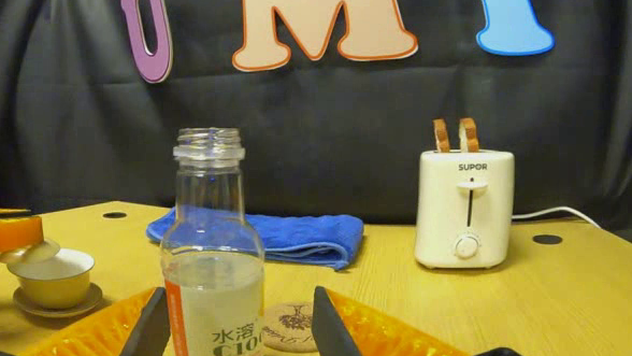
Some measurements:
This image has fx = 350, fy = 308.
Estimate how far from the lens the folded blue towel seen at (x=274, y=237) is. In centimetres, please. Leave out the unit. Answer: 50.9
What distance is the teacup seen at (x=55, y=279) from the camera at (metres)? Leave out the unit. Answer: 0.222
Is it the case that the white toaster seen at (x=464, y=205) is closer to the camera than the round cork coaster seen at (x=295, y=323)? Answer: Nope
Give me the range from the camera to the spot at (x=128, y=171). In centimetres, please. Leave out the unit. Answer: 83.2
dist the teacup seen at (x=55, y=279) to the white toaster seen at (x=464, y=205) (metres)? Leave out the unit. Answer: 0.438
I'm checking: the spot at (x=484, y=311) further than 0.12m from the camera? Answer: Yep
